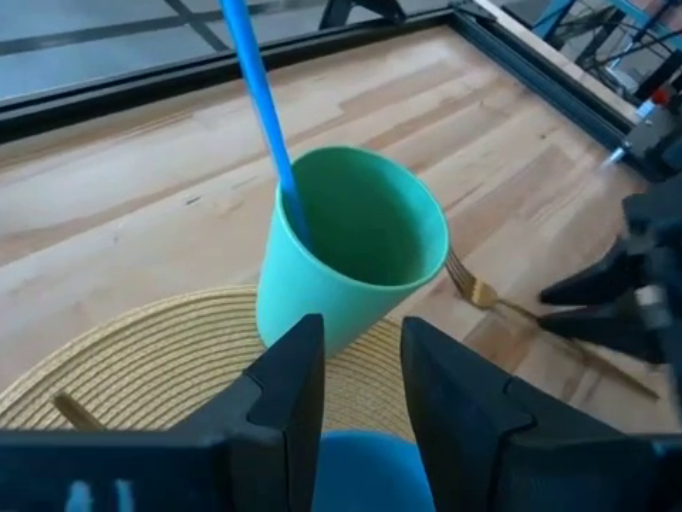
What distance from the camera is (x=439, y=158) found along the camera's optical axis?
503 mm

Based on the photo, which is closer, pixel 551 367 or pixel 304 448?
pixel 304 448

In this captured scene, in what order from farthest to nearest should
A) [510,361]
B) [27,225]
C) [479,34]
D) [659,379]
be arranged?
[479,34] > [659,379] > [510,361] > [27,225]

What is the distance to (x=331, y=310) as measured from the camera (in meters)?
0.21

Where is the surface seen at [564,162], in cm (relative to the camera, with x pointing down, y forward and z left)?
(-11.9, 59.2, -28.4)

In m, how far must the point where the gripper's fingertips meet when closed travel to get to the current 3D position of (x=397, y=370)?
0.23

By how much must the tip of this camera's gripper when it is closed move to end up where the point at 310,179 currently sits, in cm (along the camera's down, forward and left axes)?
(-6.0, 13.3, 2.3)

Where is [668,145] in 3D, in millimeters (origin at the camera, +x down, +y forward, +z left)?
(-143, 606, -426)

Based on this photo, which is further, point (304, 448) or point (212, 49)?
point (212, 49)

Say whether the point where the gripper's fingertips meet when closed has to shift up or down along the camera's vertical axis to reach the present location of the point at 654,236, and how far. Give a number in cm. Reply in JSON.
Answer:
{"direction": "up", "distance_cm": 3.2}

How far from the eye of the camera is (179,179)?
0.37 metres

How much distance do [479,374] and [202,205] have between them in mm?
318

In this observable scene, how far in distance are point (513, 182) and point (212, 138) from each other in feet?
1.09

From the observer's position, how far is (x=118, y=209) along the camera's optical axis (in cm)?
33.0

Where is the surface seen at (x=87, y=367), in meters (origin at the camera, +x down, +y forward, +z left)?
(0.064, 0.257, 0.145)

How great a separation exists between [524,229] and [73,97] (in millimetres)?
431

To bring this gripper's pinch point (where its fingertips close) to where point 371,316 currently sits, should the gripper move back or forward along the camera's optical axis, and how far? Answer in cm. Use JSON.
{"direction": "forward", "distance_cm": 11.2}

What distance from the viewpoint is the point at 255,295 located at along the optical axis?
32.4 centimetres

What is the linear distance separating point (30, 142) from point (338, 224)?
0.25 meters

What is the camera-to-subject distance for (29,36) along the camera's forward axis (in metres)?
1.80

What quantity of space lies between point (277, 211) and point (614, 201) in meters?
0.53

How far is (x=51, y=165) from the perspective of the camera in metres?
0.33

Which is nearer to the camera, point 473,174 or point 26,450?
point 26,450

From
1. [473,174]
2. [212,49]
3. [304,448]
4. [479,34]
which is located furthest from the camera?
[212,49]

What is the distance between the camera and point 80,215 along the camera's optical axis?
1.040 feet

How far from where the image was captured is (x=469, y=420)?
69mm

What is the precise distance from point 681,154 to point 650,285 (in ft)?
1.31
